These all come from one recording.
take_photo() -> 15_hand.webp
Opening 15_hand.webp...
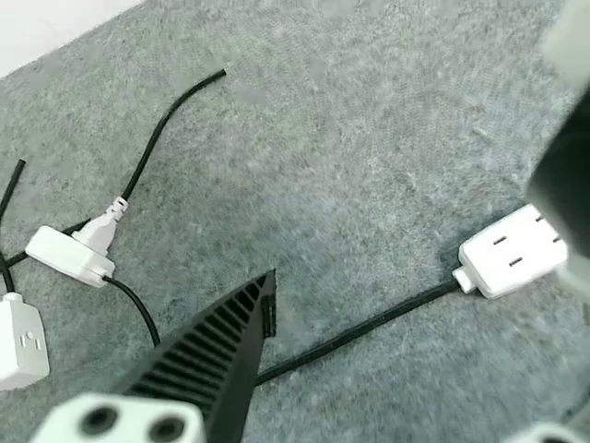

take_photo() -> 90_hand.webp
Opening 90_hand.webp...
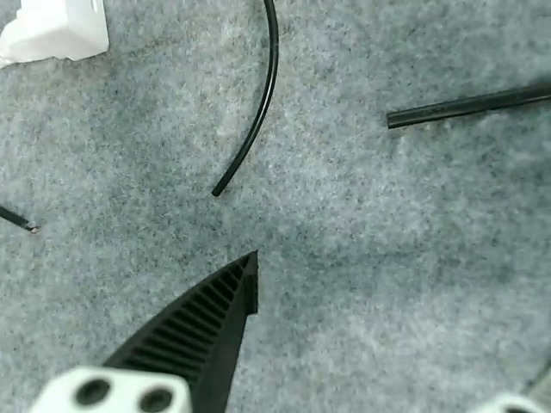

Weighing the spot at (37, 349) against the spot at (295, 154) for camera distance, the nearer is the spot at (295, 154).
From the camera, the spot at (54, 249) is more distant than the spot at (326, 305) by 0.042 metres.
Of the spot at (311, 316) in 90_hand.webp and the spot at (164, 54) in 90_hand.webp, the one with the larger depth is the spot at (164, 54) in 90_hand.webp.
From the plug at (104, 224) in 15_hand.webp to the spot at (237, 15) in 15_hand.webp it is 0.195 metres.
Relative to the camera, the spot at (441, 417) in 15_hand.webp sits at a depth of 0.191 metres.
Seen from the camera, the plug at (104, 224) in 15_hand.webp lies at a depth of 0.267 metres.
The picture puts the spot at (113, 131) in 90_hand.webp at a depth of 0.172 metres.
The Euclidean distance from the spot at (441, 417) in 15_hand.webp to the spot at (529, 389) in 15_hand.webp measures 0.040 metres.
